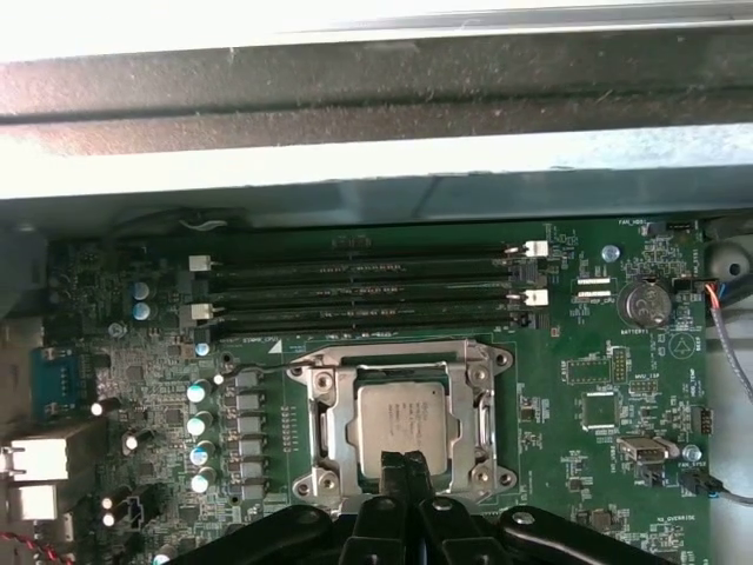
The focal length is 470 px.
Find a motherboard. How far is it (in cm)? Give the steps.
Pixel: (252, 365)
Opposite edges: (33, 391), (705, 391)
Size in the image = 705 - 33 = 672 px
Actual size ~ 30.3 cm
Distance = focal length * actual size / size in the image = 470 * 30.3 / 672 = 21.2 cm
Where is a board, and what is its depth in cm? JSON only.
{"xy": [594, 379], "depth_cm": 21.3}
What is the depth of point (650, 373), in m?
0.21
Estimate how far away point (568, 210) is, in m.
0.19
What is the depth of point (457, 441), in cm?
20.6
